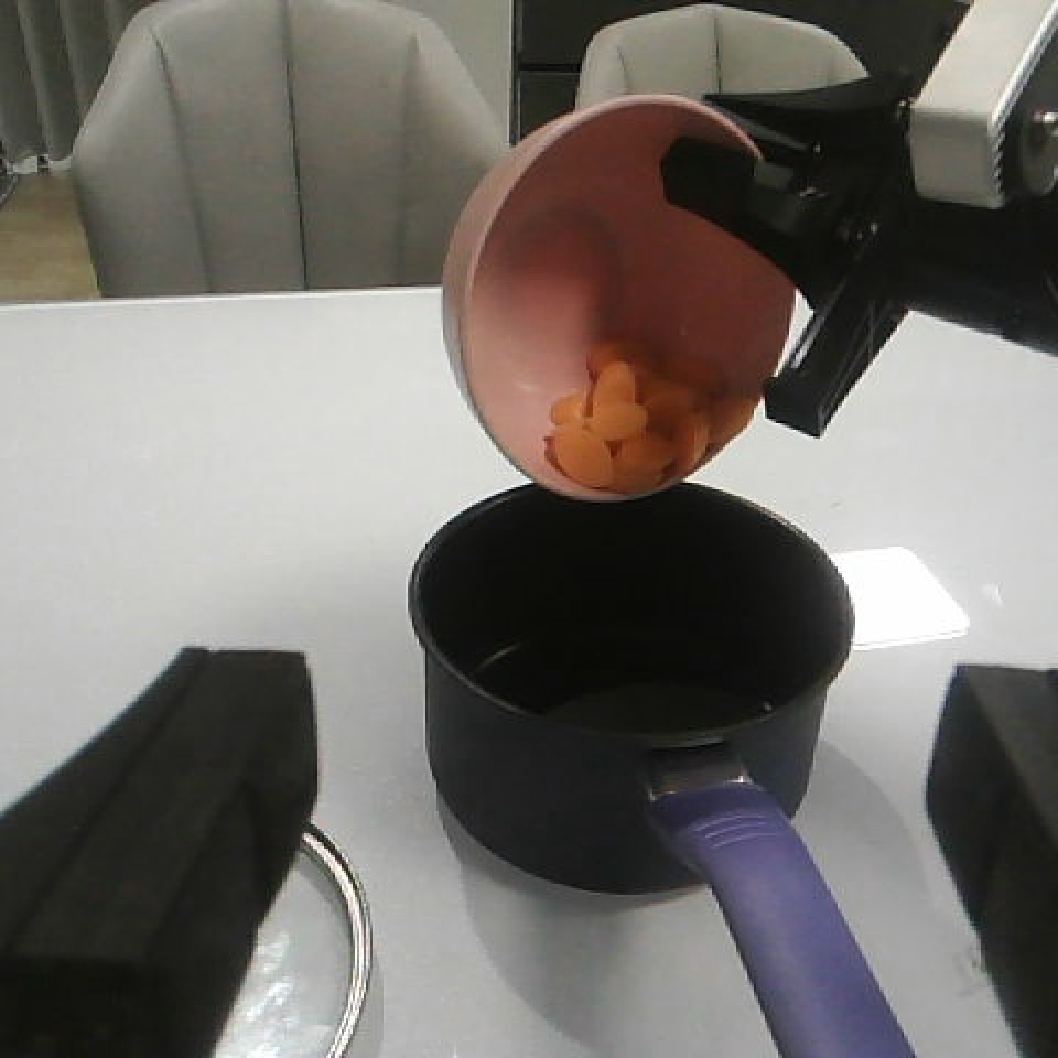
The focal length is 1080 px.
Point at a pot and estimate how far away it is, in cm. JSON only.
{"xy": [633, 660], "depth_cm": 50.4}
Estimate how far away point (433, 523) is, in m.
0.604
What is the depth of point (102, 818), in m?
0.076
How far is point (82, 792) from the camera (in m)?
0.079
